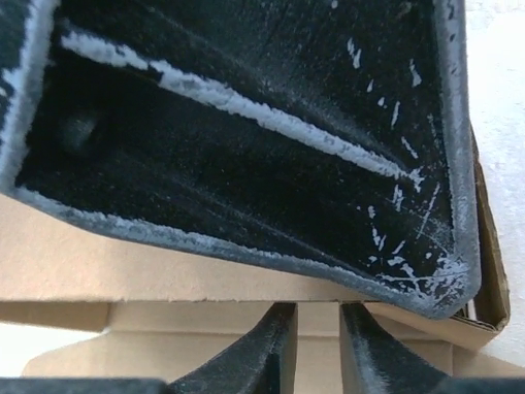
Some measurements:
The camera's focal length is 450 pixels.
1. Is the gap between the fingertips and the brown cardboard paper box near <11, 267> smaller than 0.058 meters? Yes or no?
No.
